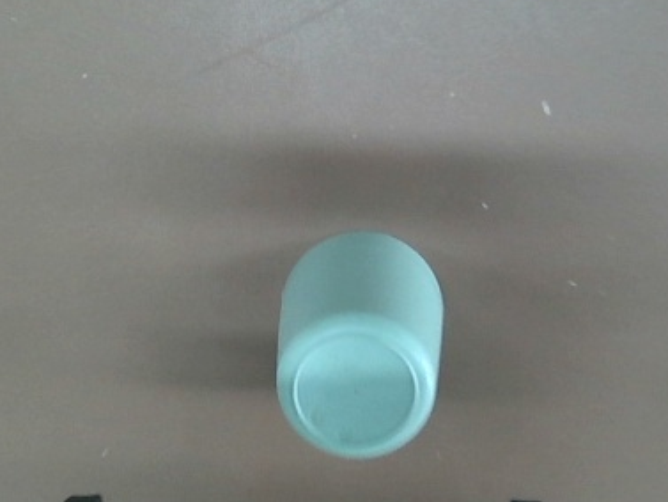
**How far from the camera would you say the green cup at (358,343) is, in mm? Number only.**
229

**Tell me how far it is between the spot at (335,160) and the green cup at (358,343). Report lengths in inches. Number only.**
4.0

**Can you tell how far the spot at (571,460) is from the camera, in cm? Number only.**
33.3

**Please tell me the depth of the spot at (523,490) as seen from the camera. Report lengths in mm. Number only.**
339

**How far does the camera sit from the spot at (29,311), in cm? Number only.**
33.1

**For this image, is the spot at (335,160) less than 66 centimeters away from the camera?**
Yes

